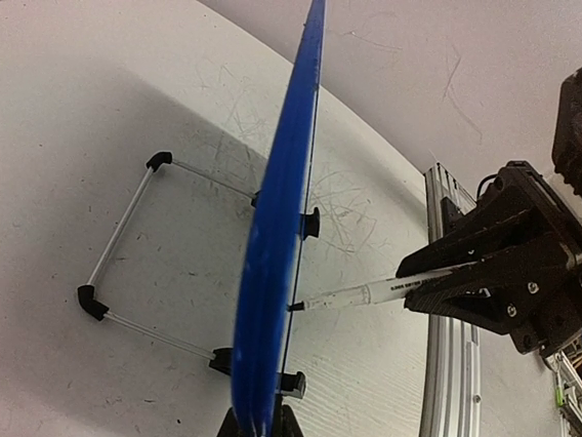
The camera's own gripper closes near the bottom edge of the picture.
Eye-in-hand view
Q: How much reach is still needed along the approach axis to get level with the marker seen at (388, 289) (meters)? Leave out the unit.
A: 0.064
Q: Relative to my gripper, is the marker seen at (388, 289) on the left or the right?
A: right
